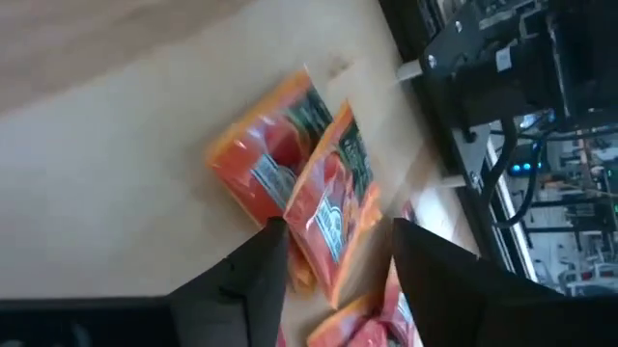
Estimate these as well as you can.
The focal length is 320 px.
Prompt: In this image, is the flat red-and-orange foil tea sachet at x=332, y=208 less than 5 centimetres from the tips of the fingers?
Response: Yes.

